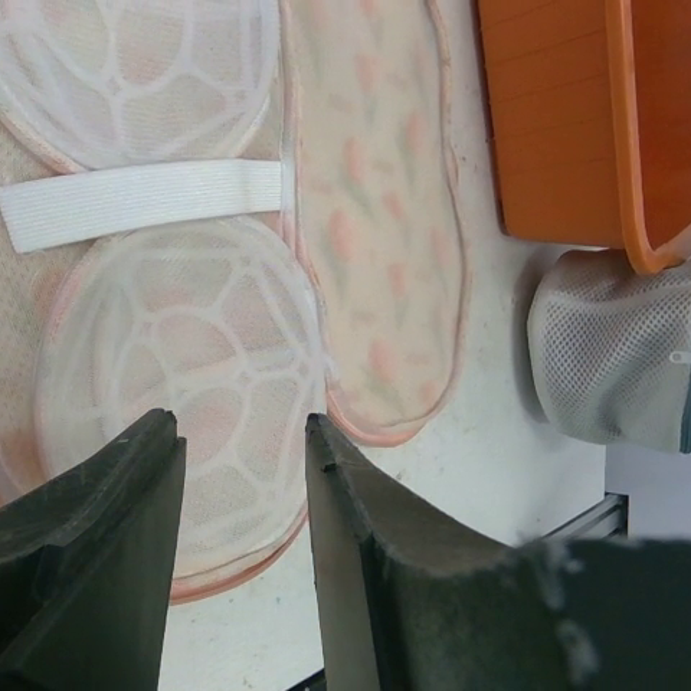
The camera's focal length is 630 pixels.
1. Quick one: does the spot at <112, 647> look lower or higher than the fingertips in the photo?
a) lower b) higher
a)
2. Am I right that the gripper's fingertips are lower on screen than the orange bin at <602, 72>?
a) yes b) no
a)
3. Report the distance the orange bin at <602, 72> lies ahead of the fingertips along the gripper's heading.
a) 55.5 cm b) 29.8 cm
b)
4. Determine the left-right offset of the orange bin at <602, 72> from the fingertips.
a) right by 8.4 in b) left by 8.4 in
a)
